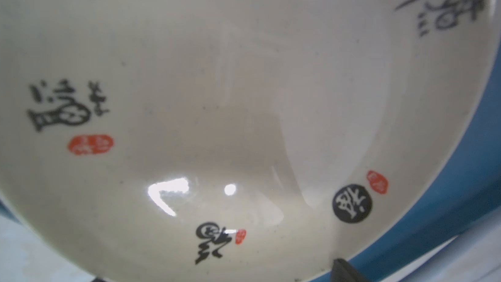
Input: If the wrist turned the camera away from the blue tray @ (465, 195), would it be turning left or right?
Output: left
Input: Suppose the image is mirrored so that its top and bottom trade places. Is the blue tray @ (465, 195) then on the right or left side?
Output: right
